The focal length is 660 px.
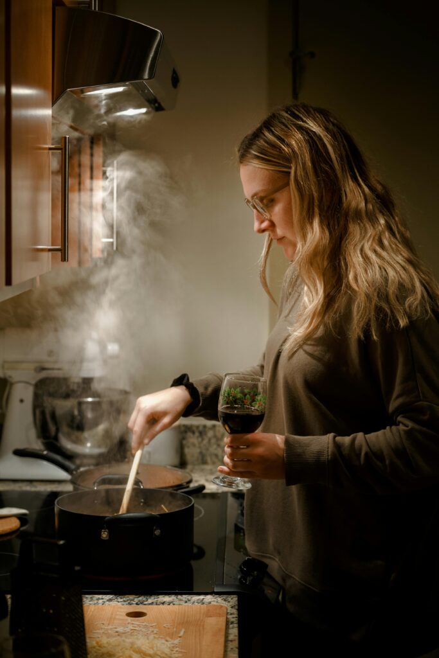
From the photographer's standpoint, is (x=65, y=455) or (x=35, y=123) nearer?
(x=35, y=123)

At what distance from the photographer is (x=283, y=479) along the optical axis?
47.6 inches

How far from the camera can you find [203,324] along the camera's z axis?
2.43m

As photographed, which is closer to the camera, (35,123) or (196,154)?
(35,123)

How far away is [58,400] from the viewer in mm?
2090

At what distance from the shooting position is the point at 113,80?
1421mm

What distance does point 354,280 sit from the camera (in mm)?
1194

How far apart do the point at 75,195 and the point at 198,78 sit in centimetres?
67

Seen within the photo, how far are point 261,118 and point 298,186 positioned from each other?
43.9 inches

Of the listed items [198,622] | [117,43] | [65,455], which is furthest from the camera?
[65,455]

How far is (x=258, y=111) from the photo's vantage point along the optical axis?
2.35m

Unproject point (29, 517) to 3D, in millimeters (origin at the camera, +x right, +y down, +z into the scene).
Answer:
(-491, 488, 1718)

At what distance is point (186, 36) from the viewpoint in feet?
7.66

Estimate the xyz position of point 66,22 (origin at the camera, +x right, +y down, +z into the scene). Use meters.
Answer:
(-0.32, -0.65, 1.40)

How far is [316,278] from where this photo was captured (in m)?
1.26

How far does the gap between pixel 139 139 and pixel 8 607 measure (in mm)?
1722

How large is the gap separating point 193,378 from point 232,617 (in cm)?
132

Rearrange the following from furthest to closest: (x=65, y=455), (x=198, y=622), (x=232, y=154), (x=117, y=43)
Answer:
(x=232, y=154)
(x=65, y=455)
(x=117, y=43)
(x=198, y=622)

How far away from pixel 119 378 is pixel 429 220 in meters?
1.23

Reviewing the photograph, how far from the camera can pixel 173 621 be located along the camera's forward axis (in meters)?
1.13

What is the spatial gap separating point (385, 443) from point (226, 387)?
29 cm

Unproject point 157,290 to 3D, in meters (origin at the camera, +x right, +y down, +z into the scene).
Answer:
(-0.23, -0.14, 2.43)
